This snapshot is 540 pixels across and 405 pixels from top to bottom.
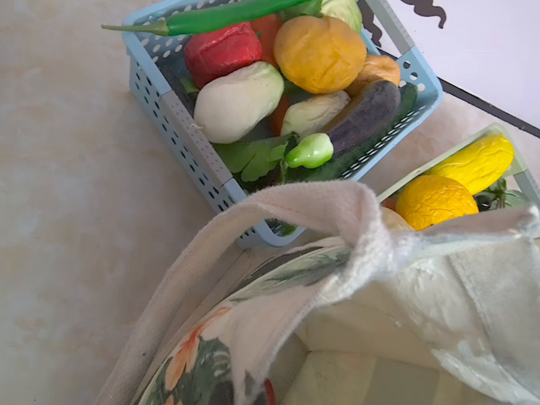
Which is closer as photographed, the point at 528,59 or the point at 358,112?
the point at 358,112

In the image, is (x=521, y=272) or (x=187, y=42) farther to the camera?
(x=187, y=42)

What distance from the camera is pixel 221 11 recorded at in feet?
0.97

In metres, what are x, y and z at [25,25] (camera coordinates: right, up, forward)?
(-0.227, 0.153, 0.296)

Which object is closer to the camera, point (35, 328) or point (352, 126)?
point (35, 328)

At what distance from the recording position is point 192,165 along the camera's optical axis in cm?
30.7

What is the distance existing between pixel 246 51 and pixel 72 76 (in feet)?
0.55

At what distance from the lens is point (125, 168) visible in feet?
1.01

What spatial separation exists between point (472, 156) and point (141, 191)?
35.3cm

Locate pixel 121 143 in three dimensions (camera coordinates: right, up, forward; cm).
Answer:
(-14.1, 5.2, 31.2)

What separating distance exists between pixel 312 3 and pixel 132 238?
272 millimetres

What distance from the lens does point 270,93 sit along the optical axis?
321 millimetres

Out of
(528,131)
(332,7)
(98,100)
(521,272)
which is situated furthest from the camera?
(528,131)

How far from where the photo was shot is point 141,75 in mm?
277

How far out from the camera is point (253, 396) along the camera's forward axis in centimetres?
7.7

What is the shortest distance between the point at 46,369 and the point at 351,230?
267 mm

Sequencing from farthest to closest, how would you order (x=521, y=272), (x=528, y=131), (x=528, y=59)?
(x=528, y=131) → (x=528, y=59) → (x=521, y=272)

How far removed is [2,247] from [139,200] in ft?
0.37

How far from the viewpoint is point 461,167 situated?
0.40 metres

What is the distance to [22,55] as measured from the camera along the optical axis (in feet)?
0.95

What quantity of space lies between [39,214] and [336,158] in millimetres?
256

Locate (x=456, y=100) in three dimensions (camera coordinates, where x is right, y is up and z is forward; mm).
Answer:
(286, 149, 574)

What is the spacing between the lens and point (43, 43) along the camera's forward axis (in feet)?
0.99
